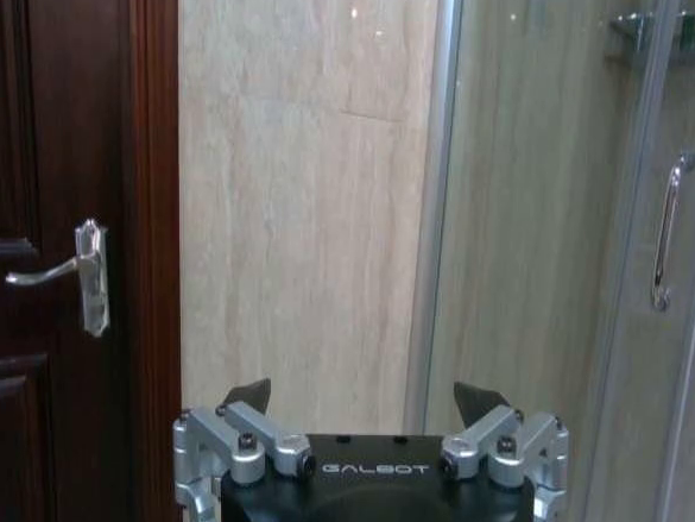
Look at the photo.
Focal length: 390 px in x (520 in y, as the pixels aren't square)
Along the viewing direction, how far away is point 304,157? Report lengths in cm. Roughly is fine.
70 centimetres
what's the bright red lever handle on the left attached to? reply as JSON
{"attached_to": "dark wooden door", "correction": "the lever handle is silver, not bright red"}
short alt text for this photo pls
Open gripper facing a wall between wooden door and glass enclosure
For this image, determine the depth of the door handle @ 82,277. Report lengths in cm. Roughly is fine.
62 centimetres
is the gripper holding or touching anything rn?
No, the jaws are open and empty.
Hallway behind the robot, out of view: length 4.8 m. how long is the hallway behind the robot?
The hallway behind the robot is 4.8 m long.
